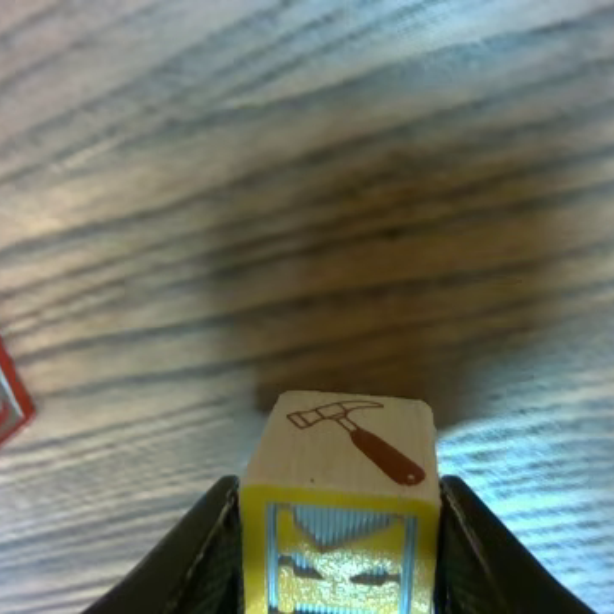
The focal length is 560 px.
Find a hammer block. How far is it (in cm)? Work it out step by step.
Location: (340, 497)
Edges: (239, 503), (439, 503)
Size in the image = 439 − 239 = 200 px
True size ≈ 3.0 cm
Distance = focal length × true size ÷ size in the image = 560 × 3.0 ÷ 200 = 8.4 cm
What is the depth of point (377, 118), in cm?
9.2
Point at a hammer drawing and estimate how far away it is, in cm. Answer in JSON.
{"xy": [398, 466], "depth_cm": 8.7}
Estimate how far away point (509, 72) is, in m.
0.088
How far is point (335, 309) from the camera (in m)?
0.103
